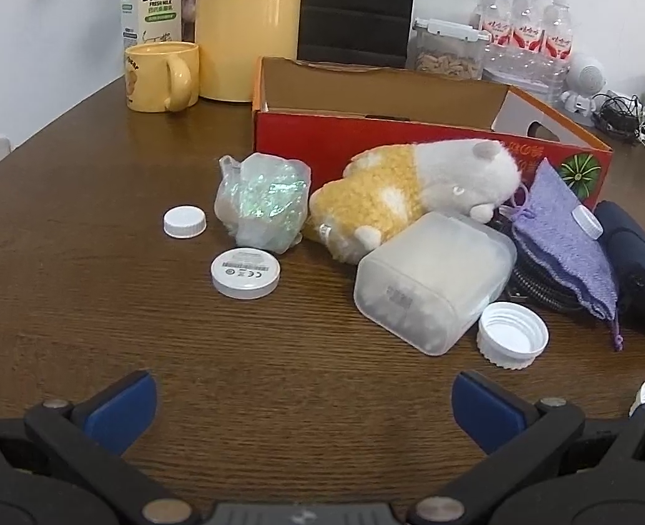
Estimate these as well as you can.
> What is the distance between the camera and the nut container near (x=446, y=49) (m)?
0.637 m
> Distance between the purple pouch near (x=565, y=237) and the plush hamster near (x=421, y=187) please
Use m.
0.101 m
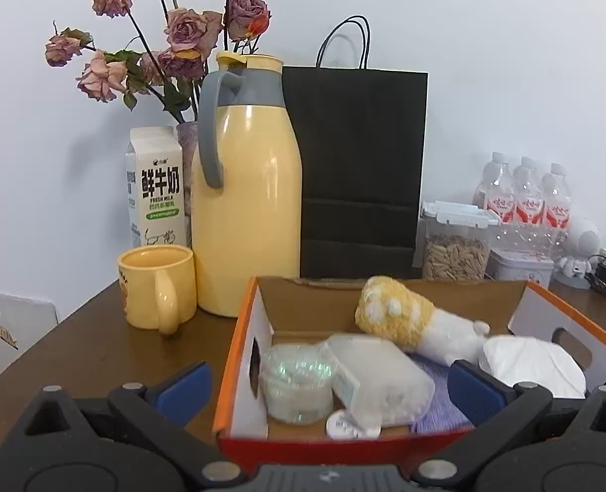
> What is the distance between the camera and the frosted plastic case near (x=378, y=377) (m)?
0.249 m
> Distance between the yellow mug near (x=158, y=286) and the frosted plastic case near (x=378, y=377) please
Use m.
0.238 m
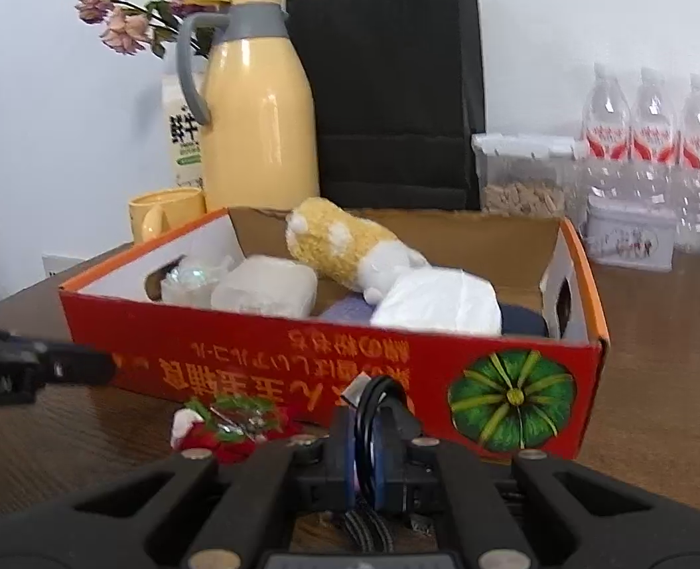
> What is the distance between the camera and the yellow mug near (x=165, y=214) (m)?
0.533 m
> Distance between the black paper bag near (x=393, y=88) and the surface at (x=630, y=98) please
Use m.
0.301 m
